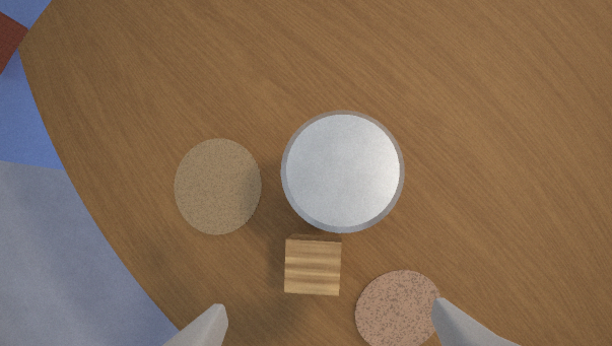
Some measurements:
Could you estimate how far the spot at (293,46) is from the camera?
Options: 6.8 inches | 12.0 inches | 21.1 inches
12.0 inches
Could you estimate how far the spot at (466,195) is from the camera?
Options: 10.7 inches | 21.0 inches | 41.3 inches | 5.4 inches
10.7 inches
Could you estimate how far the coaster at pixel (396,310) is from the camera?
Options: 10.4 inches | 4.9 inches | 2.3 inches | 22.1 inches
10.4 inches
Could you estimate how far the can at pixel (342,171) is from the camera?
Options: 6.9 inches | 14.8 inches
6.9 inches
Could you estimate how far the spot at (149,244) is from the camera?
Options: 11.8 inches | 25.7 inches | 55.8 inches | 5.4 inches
11.8 inches
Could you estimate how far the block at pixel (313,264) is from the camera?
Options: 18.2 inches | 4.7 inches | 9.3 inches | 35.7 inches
9.3 inches
